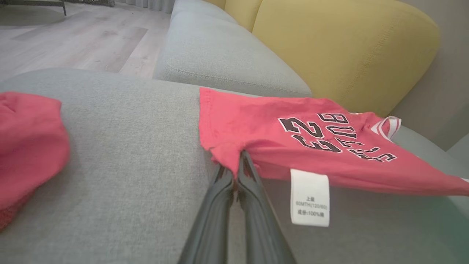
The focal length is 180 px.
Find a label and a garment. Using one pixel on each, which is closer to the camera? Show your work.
Label: pixel (310, 207), depth ≈ 10.6 cm
Garment: pixel (298, 133), depth ≈ 28.6 cm
Compare the depths: 10.6 < 28.6
Closer to the camera: label
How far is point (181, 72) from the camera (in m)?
0.507
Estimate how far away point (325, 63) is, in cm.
68.6
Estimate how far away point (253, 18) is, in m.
1.419
